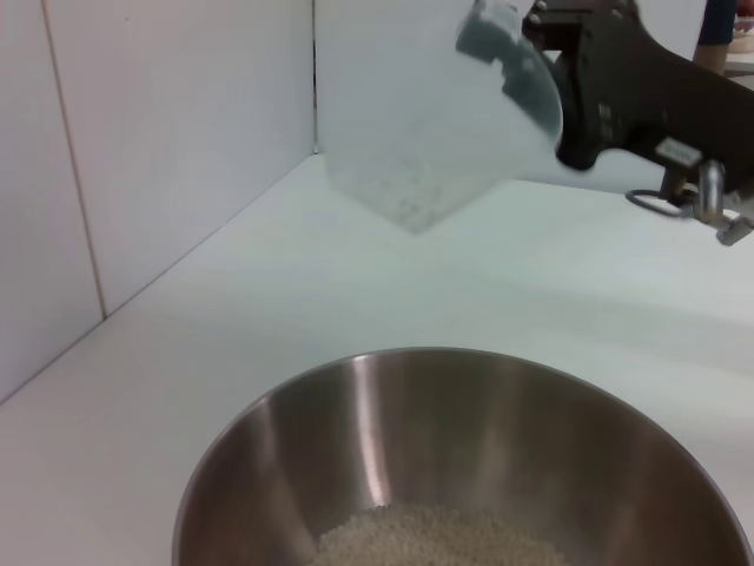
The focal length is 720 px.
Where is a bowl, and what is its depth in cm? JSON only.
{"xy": [456, 429], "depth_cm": 39.6}
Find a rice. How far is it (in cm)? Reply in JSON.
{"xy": [396, 535], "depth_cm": 38.0}
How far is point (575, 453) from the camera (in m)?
0.372
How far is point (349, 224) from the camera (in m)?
0.705
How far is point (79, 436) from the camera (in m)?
0.448
